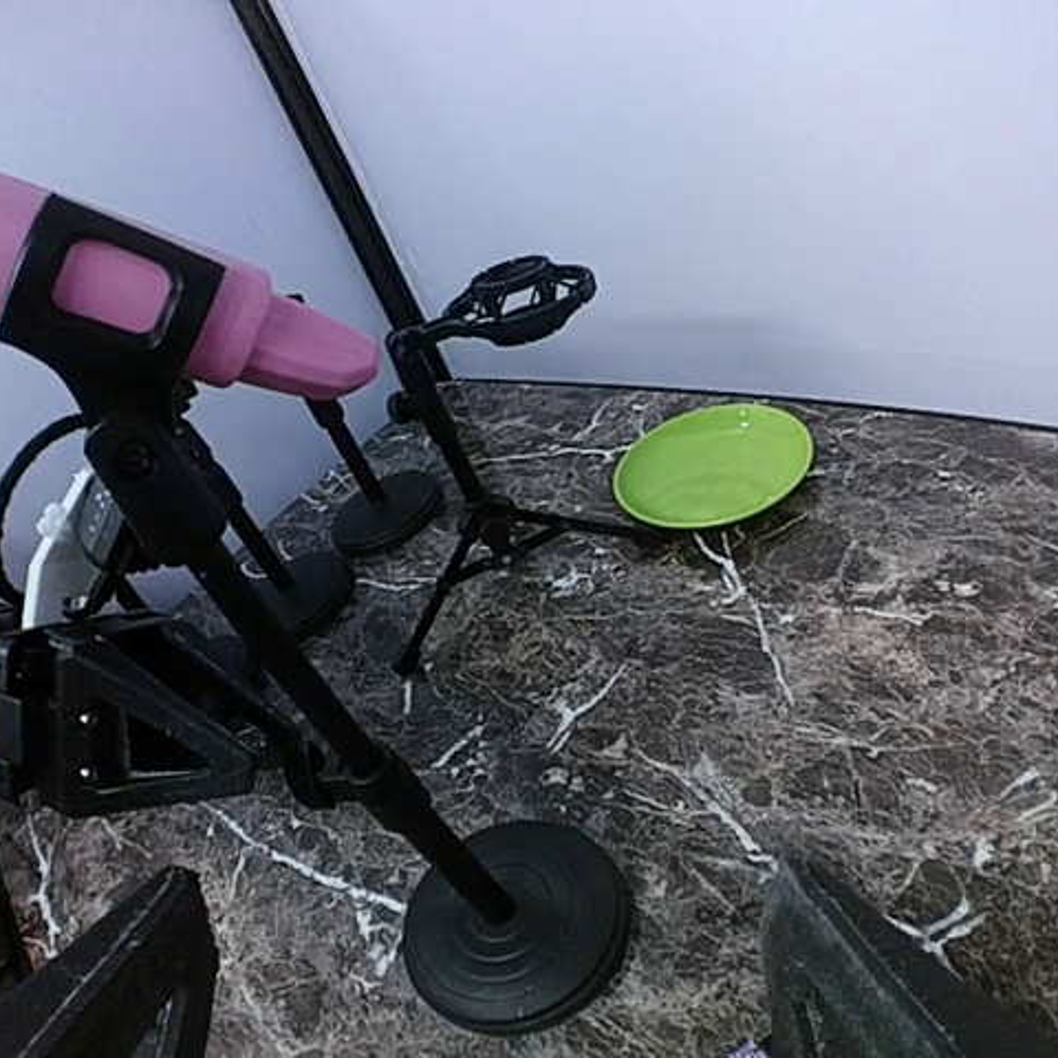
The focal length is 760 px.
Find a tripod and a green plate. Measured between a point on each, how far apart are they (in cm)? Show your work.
Tripod: pixel (486, 314), depth: about 45.8 cm
Green plate: pixel (710, 468), depth: about 55.2 cm
Offset in the image plane: about 19.1 cm
Depth offset = 55.2 - 45.8 = 9.4 cm
Distance = sqrt(offset in the image plane^2 + depth offset^2) = sqrt(19.1^2 + 9.4^2) = 21.3 cm
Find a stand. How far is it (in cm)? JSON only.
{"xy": [567, 937], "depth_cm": 30.0}
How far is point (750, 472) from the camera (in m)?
0.526
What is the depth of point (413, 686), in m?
0.497
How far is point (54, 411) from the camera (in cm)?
65.8
